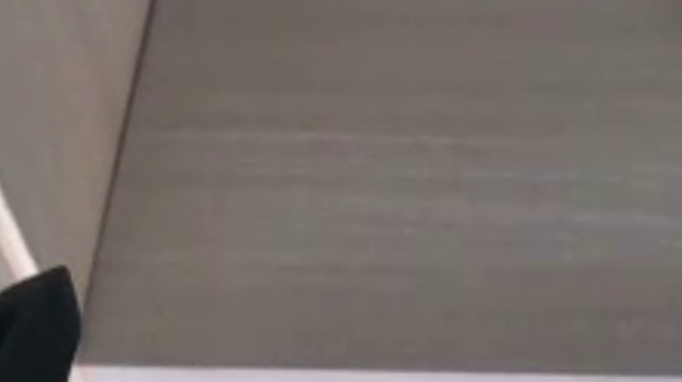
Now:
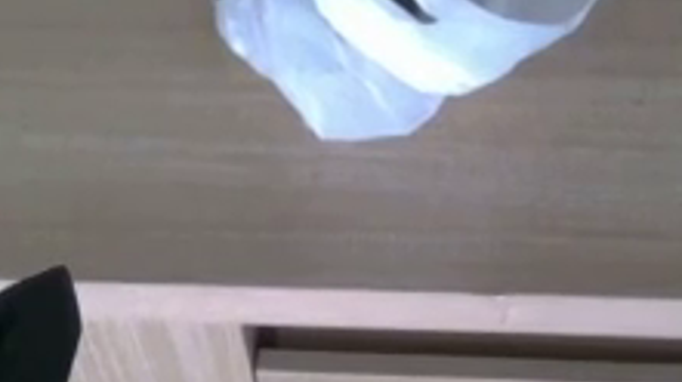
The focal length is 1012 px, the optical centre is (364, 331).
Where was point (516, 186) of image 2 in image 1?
out of view
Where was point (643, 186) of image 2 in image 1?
out of view
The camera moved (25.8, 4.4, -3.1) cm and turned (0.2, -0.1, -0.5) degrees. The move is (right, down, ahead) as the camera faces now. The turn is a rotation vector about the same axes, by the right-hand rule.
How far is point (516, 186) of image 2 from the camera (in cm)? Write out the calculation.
Match in image 1: out of view, so can't triangulate
Estimated depth ~ 46.7 cm
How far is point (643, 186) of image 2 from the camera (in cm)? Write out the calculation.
Match in image 1: out of view, so can't triangulate
Estimated depth ~ 46.7 cm
